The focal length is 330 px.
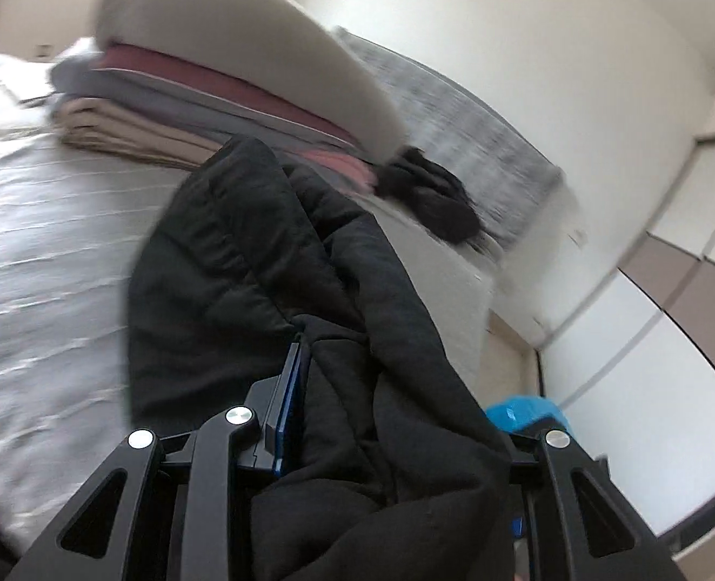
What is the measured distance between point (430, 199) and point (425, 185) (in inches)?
4.72

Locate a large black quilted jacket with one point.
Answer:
[260, 261]

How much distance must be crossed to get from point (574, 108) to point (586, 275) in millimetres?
968

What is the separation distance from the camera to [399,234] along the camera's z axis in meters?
1.029

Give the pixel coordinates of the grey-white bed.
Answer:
(25, 251)

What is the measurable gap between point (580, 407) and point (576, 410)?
0.025 m

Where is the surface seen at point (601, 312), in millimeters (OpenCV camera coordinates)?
(1359, 146, 1494)

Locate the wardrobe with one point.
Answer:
(673, 294)

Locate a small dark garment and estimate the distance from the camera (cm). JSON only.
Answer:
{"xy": [435, 196], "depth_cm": 123.9}

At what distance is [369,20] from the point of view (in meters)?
1.720

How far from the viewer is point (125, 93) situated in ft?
1.543

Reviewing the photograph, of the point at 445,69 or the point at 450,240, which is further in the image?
the point at 445,69

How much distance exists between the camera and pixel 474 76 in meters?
1.580

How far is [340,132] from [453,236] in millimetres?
686

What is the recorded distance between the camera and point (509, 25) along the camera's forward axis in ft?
4.516

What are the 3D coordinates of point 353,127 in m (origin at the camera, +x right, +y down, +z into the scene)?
(-0.008, -0.419, 0.788)

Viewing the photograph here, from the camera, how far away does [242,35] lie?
0.475 m

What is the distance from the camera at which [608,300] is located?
1488 millimetres

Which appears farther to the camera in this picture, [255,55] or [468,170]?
[468,170]

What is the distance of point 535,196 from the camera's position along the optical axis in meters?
1.561

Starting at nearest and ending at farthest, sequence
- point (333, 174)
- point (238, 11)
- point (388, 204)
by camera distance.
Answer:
1. point (238, 11)
2. point (333, 174)
3. point (388, 204)
